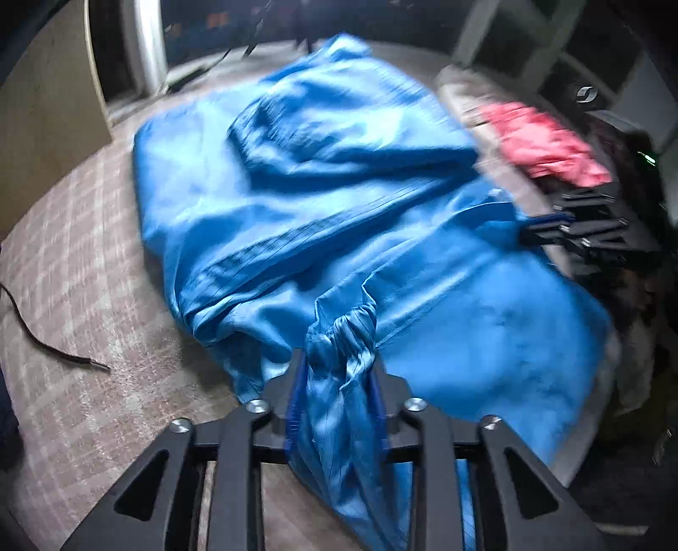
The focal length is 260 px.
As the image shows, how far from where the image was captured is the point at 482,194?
200 millimetres

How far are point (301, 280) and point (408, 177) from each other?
0.131m

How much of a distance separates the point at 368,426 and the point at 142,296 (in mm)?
168

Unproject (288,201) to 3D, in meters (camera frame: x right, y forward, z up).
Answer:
(-0.036, 0.182, 0.063)

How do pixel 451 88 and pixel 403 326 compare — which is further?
pixel 451 88

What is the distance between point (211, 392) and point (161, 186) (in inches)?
6.68

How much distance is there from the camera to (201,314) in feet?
0.430

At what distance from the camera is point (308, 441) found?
0.384ft

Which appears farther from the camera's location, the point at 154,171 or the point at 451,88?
the point at 451,88

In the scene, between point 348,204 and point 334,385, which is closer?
point 334,385

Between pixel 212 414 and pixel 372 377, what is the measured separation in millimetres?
102

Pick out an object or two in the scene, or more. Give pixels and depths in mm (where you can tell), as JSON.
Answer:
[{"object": "black cable", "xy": [48, 347]}, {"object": "blue coat", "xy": [339, 204], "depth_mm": 181}]

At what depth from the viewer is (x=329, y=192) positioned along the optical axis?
19.1cm

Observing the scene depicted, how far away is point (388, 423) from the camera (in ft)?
0.238

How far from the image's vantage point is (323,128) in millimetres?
201

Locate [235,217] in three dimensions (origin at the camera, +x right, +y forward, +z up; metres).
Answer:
(-0.067, 0.158, 0.046)

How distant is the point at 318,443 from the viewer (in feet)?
0.368

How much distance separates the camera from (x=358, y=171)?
0.646ft
